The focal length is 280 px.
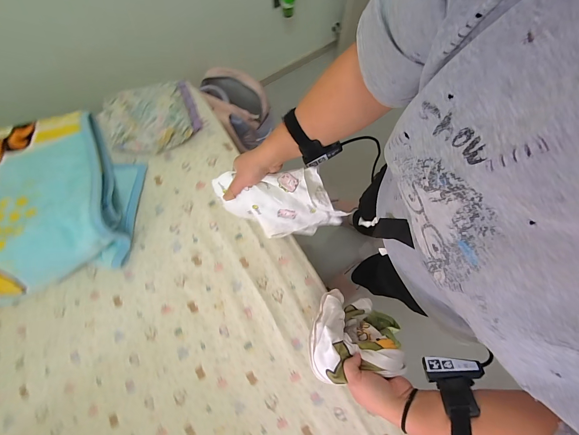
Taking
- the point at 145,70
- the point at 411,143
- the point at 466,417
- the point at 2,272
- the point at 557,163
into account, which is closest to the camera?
the point at 557,163

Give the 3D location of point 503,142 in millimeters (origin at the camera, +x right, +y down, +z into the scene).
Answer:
(137, -48, 178)

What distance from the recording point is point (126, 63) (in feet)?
3.861

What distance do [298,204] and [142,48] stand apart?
3.645ft

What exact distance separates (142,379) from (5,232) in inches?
18.09

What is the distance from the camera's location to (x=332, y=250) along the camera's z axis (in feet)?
3.947

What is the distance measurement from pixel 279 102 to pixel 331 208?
1120 mm

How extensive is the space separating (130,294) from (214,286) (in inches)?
8.49

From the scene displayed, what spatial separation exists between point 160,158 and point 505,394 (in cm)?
85.7

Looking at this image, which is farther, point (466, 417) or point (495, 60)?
point (466, 417)

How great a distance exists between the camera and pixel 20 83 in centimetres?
100.0

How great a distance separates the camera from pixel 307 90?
1.439 m

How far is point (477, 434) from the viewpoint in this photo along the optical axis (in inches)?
12.44

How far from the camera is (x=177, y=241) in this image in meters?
0.737

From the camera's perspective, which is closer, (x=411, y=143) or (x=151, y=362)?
(x=411, y=143)

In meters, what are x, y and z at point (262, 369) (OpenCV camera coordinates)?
(-0.063, 0.360, 0.662)

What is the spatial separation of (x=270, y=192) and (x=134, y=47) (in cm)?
109.4

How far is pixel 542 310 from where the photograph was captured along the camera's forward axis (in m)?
0.183

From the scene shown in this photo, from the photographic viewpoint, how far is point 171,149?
792 mm

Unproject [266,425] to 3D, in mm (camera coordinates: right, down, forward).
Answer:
(-52, 473, 636)

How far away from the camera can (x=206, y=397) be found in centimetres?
65.1

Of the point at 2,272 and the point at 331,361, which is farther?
the point at 2,272

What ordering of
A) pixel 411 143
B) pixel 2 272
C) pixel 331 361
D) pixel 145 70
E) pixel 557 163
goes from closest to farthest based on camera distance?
pixel 557 163 < pixel 411 143 < pixel 331 361 < pixel 2 272 < pixel 145 70
